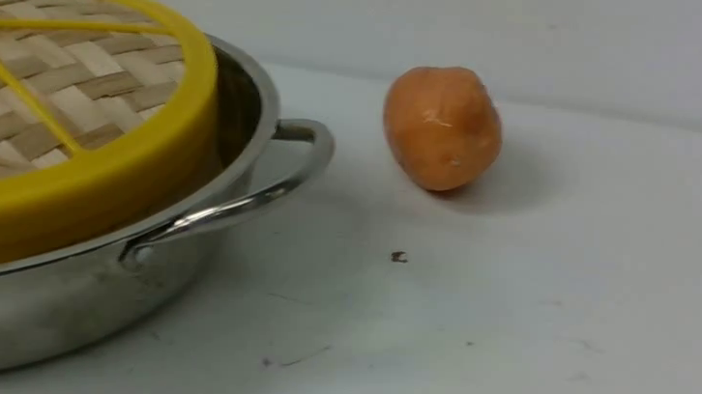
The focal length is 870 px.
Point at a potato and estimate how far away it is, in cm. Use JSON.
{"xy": [442, 119], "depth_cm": 41.1}
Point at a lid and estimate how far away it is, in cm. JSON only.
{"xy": [25, 88], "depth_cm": 33.1}
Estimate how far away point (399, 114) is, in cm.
42.4
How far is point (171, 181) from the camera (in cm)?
33.1
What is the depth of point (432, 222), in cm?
42.7
